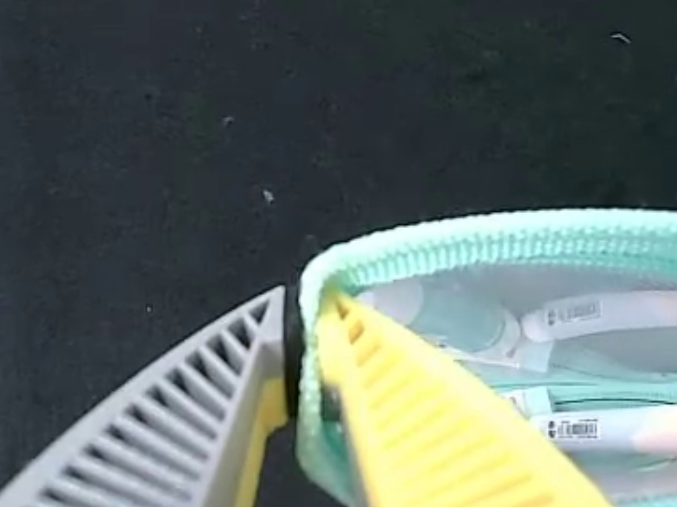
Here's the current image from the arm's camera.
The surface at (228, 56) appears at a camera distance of 38.1 centimeters.
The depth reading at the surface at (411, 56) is 37.5 centimeters.
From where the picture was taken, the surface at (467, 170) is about 35.7 centimeters away.
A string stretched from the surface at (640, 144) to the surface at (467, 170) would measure 7.3 centimeters.
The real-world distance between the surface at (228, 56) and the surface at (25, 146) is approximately 9.8 centimeters.
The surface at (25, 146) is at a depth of 37.4 centimeters.
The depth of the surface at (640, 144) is 35.2 centimeters.
